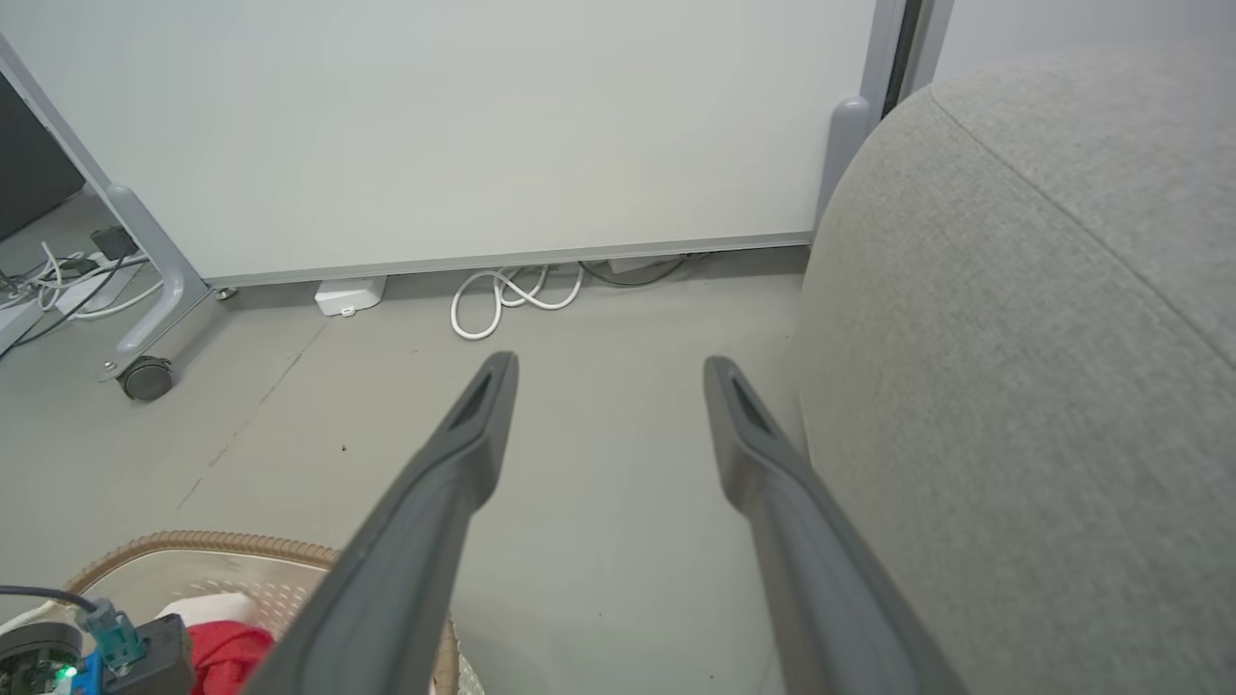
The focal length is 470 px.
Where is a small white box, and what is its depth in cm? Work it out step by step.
Position in the image: (351, 294)
Opposite edges: (315, 300), (381, 294)
Size in the image = sqrt((381 - 315)^2 + (300 - 294)^2) = 66 px
True size ≈ 10.1 cm
Distance = focal length * true size / size in the image = 470 * 10.1 / 66 = 71.9 cm
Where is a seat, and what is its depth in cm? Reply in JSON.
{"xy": [1015, 386], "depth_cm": 14.0}
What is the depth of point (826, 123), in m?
0.528
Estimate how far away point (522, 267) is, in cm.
78.0
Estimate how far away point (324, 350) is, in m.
0.693
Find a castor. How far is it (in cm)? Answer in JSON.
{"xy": [145, 377], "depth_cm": 64.7}
